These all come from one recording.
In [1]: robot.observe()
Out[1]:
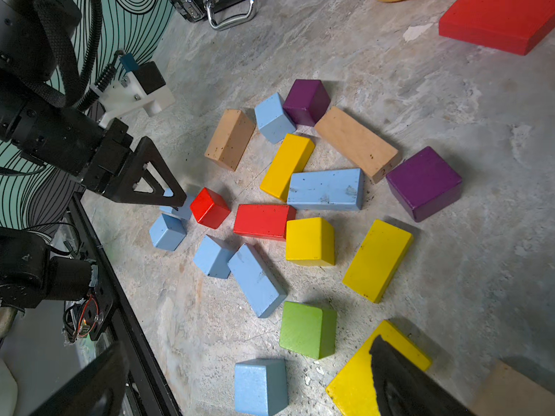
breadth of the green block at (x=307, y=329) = 1.6 inches
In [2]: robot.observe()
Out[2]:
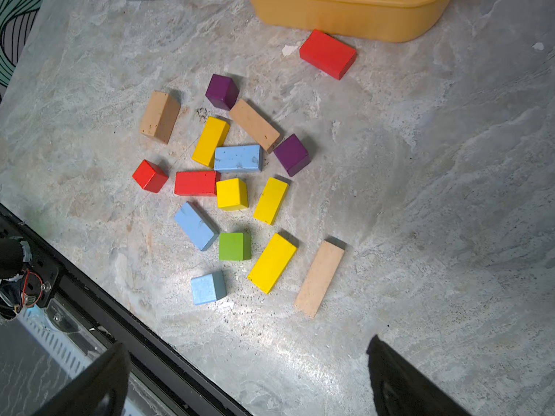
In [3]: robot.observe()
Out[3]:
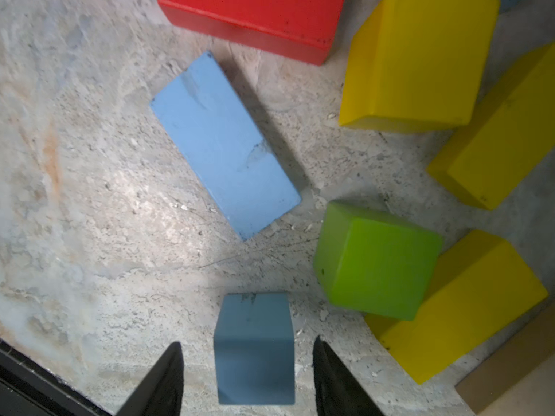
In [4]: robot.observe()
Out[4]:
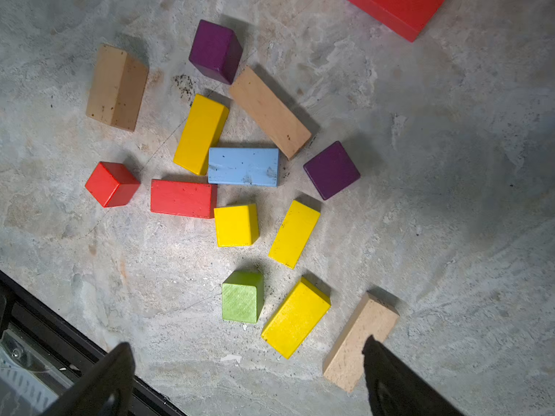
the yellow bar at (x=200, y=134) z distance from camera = 8.4 inches
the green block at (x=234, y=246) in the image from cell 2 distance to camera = 11.3 inches
